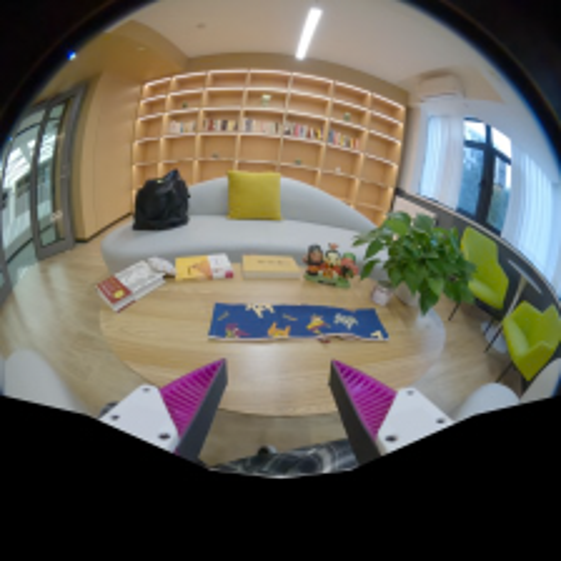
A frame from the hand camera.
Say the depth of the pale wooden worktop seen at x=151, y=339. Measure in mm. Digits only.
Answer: 446
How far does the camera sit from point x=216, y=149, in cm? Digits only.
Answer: 256
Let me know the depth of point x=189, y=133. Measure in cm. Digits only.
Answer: 228
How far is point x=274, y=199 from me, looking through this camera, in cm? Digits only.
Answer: 155
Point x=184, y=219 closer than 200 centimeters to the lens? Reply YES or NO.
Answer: YES
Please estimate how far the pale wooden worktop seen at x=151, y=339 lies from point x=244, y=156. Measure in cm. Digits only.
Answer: 286
